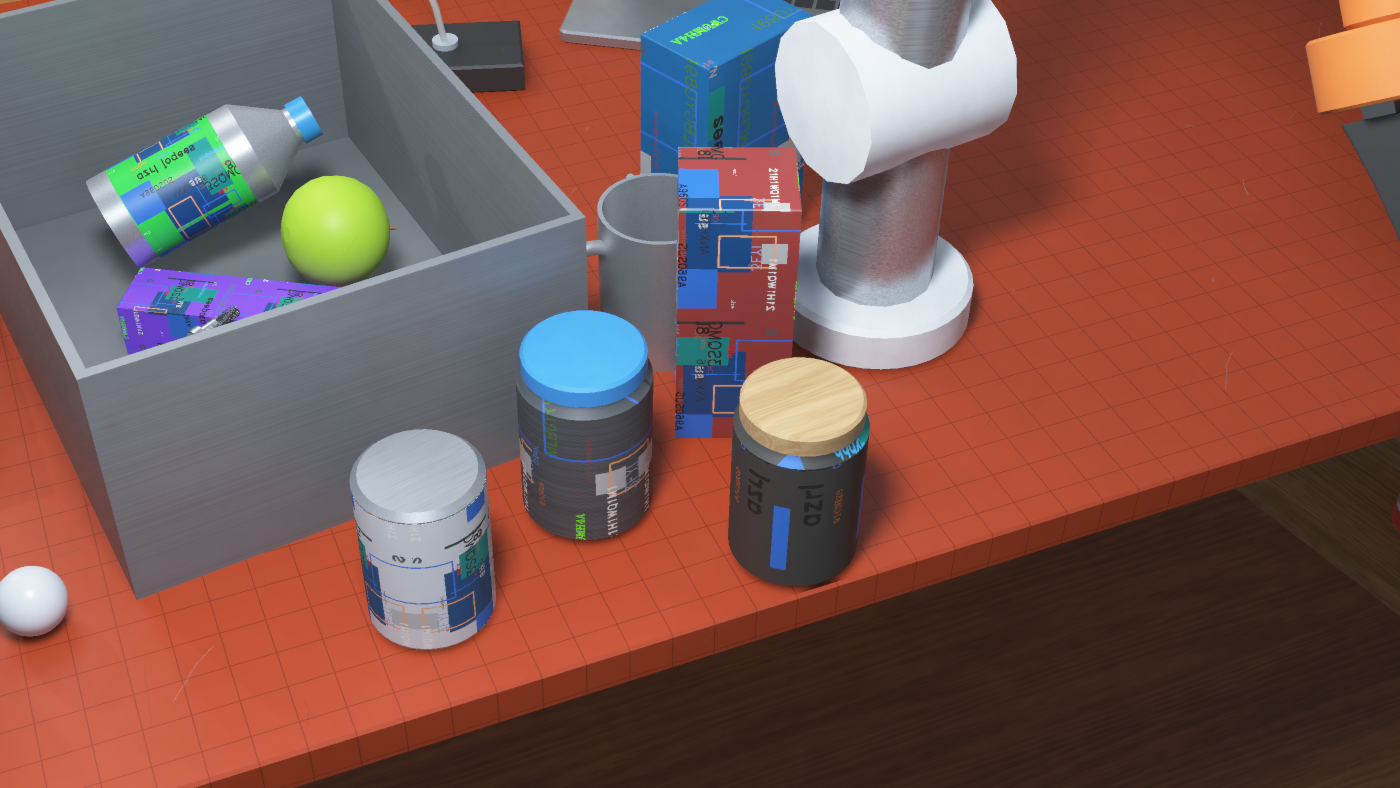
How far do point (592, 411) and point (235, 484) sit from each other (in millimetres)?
212

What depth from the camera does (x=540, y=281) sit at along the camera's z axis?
3.510 ft

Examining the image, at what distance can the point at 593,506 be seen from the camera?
107.0 centimetres

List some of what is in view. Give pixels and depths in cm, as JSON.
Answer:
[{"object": "ball", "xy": [32, 601], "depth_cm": 100.5}, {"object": "jar", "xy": [585, 424], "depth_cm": 102.6}]

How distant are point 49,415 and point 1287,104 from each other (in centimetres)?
99.5

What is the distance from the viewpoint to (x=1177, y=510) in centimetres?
234.6

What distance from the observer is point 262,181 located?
1214 millimetres

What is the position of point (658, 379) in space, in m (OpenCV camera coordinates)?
(-0.028, -0.010, 1.210)

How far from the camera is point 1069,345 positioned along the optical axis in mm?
1247

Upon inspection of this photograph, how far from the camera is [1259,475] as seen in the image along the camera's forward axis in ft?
3.890

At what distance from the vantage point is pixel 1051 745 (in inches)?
80.89

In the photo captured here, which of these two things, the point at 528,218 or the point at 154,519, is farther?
the point at 528,218

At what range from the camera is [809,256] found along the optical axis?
1259 millimetres

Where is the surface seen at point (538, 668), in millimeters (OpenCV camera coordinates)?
(-91, 155, 1020)

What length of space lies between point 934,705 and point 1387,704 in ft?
1.748

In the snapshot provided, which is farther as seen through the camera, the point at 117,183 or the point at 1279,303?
the point at 1279,303

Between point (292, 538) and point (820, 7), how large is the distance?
730mm

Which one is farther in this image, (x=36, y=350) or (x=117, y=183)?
(x=117, y=183)
